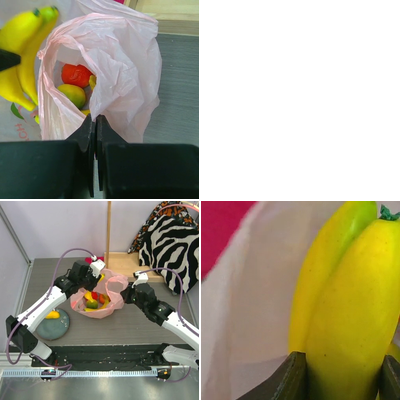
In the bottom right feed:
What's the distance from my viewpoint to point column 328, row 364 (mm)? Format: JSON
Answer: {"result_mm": 122}
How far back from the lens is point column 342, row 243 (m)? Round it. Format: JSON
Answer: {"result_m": 0.12}
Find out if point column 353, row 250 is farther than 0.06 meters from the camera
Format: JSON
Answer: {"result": true}
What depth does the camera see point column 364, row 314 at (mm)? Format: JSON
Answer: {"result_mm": 114}
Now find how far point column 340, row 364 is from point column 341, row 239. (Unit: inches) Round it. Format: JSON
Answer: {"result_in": 2}
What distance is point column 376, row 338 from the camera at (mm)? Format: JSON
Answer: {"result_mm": 117}
